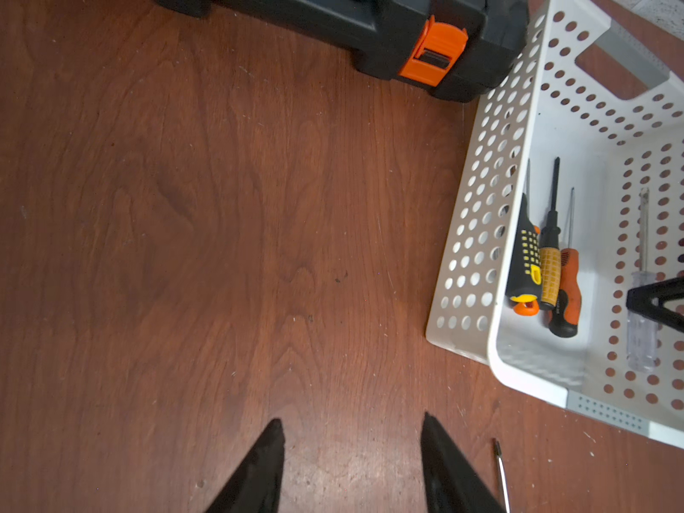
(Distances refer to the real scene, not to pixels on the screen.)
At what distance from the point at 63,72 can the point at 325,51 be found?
18.4 cm

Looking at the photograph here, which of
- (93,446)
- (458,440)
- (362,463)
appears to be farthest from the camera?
(458,440)

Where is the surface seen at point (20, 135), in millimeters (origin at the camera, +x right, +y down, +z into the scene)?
(-196, -69, 188)

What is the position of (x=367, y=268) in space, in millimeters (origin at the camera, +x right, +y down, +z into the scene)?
(22, 9, 235)

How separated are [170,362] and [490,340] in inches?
7.83

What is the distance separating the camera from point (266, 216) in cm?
22.0

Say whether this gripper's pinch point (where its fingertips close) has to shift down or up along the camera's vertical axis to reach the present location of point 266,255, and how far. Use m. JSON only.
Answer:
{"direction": "up", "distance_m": 0.053}

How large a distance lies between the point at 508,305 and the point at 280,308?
0.21 m

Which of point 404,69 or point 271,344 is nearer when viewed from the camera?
point 271,344

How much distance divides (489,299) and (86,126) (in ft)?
0.93

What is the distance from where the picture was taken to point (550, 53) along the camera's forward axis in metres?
0.26

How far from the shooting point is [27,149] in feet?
0.62

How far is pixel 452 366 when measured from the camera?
242 mm

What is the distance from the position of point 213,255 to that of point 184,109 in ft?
0.34

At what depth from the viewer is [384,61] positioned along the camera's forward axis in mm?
234

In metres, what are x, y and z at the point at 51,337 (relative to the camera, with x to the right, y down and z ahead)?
(-0.169, 0.045, 0.177)

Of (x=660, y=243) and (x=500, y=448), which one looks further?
(x=660, y=243)

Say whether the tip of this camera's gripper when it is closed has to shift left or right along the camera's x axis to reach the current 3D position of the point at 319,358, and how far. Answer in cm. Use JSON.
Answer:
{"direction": "left", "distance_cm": 2.0}

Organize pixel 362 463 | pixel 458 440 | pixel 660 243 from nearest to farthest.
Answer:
pixel 362 463, pixel 458 440, pixel 660 243

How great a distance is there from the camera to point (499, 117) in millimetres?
238

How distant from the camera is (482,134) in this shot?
0.26 m

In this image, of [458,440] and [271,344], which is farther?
[458,440]

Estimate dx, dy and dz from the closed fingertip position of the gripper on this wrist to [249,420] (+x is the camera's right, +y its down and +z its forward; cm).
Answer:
(-6.7, 5.1, 10.3)

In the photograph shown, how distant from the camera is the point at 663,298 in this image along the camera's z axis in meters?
0.21

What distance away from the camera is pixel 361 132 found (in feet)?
0.83

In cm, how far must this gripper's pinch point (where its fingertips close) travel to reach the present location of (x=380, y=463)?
15.6

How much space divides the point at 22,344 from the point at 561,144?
0.49m
